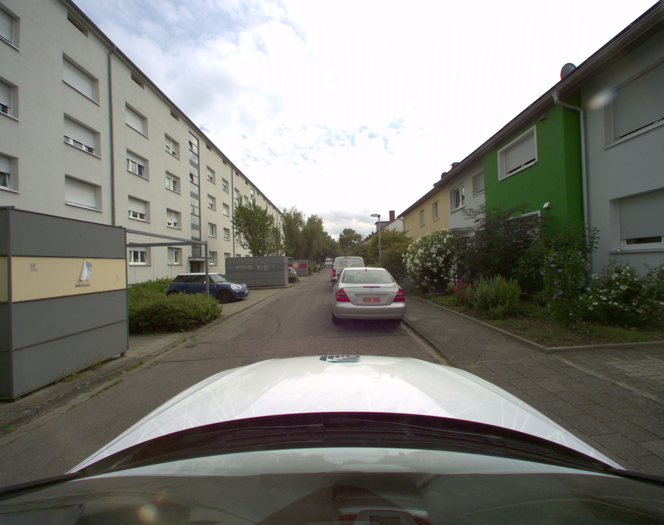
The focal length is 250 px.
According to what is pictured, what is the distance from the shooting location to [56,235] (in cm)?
339

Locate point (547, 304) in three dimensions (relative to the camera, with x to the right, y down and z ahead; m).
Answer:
(4.08, 0.82, 4.80)

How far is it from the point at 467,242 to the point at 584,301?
10.6 feet

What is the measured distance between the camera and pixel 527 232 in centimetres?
806

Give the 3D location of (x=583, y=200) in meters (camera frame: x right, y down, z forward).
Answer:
(6.74, -1.64, 6.78)

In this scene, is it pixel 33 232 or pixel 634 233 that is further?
pixel 634 233

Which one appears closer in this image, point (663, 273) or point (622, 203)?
point (663, 273)

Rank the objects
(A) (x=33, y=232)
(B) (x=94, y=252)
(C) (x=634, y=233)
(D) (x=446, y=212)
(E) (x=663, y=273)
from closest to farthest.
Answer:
(A) (x=33, y=232)
(B) (x=94, y=252)
(E) (x=663, y=273)
(C) (x=634, y=233)
(D) (x=446, y=212)

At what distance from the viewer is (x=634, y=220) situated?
5.94m

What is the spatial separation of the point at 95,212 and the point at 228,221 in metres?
16.5

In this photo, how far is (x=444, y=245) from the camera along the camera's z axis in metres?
9.08

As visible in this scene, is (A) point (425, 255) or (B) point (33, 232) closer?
(B) point (33, 232)

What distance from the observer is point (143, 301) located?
6118 millimetres

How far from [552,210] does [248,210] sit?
2108 cm

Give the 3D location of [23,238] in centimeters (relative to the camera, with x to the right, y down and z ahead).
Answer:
(-382, -27, 303)

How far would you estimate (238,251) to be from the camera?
31749 mm

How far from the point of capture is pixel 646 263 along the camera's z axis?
5.56 metres

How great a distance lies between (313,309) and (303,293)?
5.13 meters

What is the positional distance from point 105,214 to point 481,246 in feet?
58.7

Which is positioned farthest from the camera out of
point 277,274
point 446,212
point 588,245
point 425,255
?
point 277,274

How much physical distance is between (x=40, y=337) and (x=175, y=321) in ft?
9.99

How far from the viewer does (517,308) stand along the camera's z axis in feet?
20.0

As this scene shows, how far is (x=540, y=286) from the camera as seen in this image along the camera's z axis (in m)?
4.94
